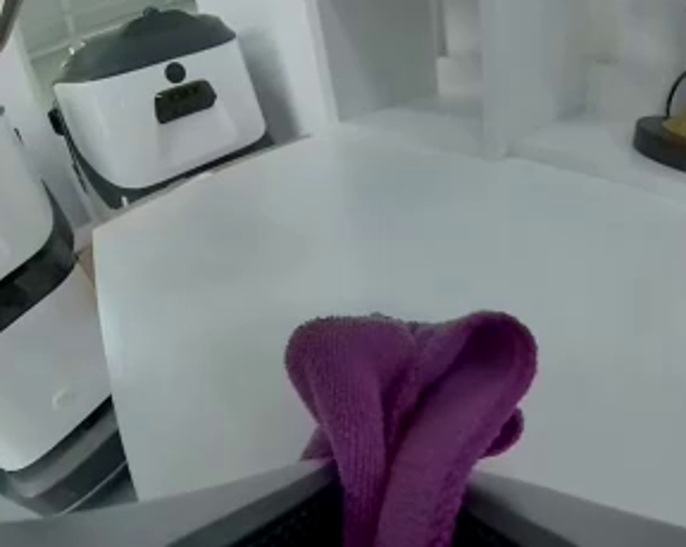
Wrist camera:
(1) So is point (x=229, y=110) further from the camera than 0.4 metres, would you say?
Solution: yep
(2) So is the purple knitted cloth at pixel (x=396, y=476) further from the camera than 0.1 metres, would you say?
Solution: nope
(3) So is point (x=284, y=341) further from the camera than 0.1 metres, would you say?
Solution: yep
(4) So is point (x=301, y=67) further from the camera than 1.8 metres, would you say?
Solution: nope
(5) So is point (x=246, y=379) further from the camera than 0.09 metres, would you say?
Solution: yep
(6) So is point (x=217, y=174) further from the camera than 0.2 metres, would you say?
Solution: yep
